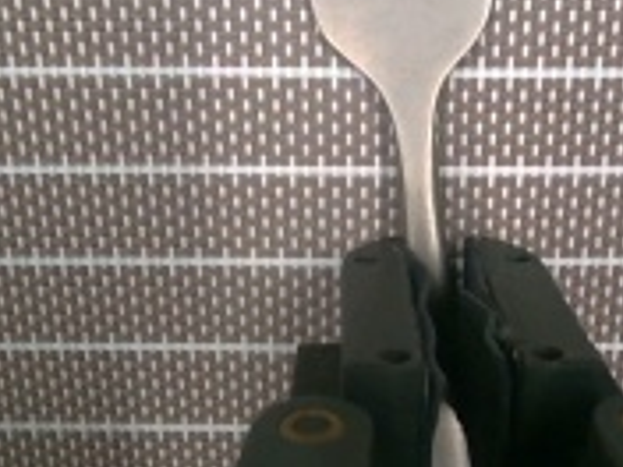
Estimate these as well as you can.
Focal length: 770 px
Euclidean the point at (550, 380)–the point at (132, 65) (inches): 2.6
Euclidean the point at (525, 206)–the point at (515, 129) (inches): 0.4
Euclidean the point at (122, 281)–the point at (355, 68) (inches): 1.7
